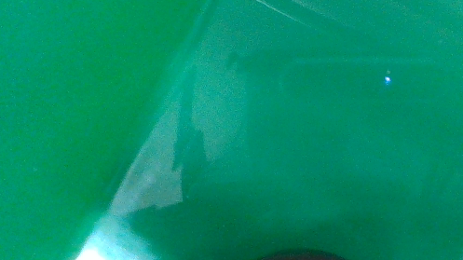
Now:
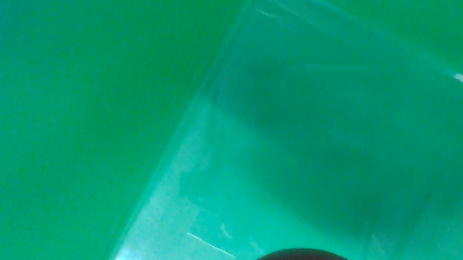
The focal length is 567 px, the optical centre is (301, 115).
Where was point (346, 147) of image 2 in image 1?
[411, 91]
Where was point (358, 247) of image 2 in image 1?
[426, 234]
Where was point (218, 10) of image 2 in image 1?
out of view
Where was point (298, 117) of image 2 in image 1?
[343, 48]
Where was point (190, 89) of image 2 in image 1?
[189, 2]
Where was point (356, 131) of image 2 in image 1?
[426, 69]
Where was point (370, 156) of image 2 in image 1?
[446, 104]
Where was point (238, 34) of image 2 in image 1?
out of view
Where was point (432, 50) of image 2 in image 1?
out of view
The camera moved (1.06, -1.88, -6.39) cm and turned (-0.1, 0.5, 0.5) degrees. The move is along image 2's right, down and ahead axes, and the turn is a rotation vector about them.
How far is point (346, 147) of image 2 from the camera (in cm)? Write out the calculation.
Match in image 1: (411, 91)
Lens distortion: small
With the camera's turn undone = (411, 91) rotated by (0.1, -0.5, -0.5) degrees = (406, 89)
Parallax in x = 406 - 346 = 60 px
Pixels from centre = 406 - 301 = 105 px
Depth = (focal length * move right - pixels from centre * move ahead) / parallax = (567 * 1.06 - 105 * (-6.39)) / 60 = (601.02 - (-670.95)) / 60 = 1271.97 / 60 = 21.2 cm
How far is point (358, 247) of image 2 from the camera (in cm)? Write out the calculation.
Match in image 1: (426, 234)
Lens distortion: small
With the camera's turn undone = (426, 234) rotated by (0.1, -0.5, -0.5) degrees = (422, 232)
Parallax in x = 422 - 358 = 64 px
Pixels from centre = 422 - 301 = 121 px
Depth = (focal length * move right - pixels from centre * move ahead) / parallax = (567 * 1.06 - 121 * (-6.39)) / 64 = (601.02 - (-773.19)) / 64 = 1374.21 / 64 = 21.5 cm
